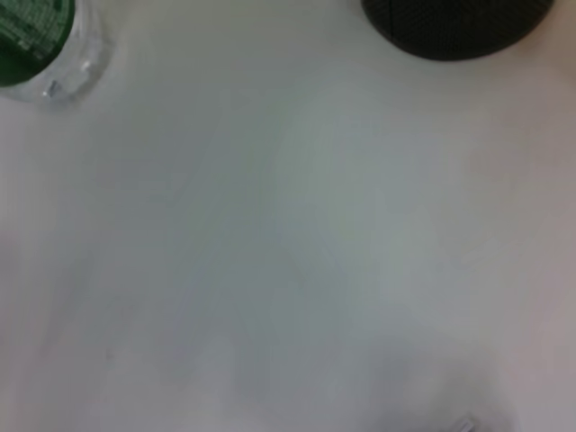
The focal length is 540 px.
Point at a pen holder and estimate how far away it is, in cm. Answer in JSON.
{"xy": [459, 22], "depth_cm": 18.8}
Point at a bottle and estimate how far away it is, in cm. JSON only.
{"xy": [36, 40], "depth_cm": 21.1}
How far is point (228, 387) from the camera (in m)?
0.211
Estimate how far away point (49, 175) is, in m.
0.244
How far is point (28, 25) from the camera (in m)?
0.205
